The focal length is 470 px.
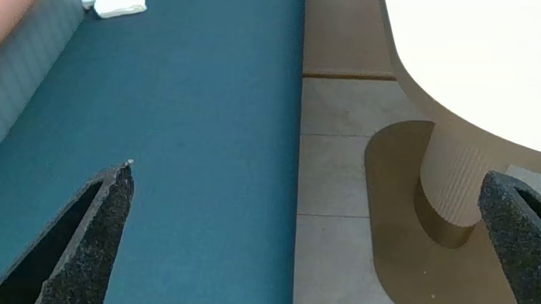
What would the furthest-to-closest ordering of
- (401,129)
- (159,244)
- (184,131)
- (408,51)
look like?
(401,129)
(184,131)
(159,244)
(408,51)

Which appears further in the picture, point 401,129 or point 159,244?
point 401,129

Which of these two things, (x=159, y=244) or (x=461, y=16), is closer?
(x=461, y=16)

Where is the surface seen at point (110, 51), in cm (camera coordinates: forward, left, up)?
(96.6, 32.8, 20.3)

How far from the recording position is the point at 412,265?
1.08m

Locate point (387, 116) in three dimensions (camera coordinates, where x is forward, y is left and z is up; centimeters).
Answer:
(148.1, -36.7, 10.9)

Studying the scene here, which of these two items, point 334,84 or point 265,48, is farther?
point 334,84

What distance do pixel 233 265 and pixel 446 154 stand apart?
1.952ft

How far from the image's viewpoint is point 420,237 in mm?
1140

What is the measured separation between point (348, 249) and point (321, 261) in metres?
0.08

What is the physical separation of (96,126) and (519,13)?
2.110 ft

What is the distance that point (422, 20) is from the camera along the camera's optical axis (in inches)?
19.35

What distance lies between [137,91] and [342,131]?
0.73 meters

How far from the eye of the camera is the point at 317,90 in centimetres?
157.1

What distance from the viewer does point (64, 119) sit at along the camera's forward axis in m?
0.81

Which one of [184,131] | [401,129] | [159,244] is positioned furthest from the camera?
[401,129]

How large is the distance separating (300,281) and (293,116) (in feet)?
1.43

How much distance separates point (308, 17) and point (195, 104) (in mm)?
760

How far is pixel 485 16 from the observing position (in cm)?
49.5

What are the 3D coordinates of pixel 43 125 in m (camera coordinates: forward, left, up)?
(0.804, 0.394, 0.045)

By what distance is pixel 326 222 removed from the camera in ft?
3.90

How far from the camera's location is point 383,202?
1.22 metres

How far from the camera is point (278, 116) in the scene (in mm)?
815
